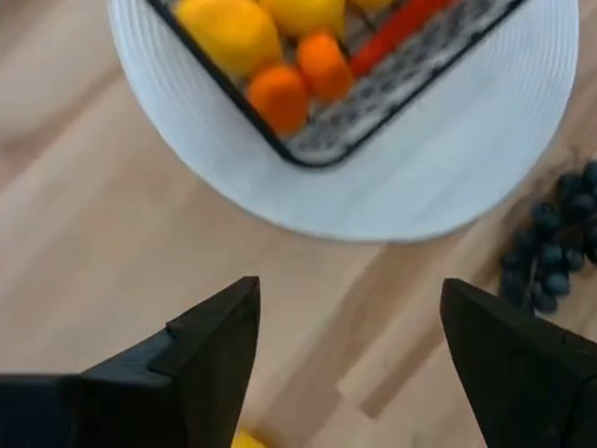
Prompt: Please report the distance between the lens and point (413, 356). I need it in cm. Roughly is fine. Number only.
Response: 32

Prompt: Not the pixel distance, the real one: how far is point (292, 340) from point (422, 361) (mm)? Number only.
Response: 108

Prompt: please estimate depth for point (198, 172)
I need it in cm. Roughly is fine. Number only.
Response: 29

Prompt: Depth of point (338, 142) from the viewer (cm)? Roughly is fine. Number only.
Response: 29

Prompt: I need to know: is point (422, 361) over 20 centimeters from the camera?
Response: Yep

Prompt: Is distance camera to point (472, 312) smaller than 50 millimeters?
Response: Nope

